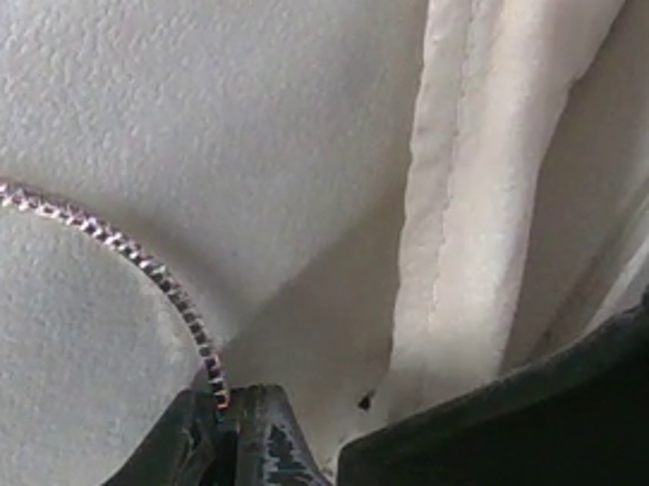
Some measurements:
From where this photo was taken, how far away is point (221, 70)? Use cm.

about 12.4 centimeters

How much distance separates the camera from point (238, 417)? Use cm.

about 13.1 centimeters

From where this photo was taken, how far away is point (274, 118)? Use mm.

about 133 millimeters

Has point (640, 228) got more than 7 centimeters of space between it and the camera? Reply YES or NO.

YES

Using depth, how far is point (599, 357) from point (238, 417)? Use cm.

about 5.1 centimeters

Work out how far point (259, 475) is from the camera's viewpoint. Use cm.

about 10.7 centimeters

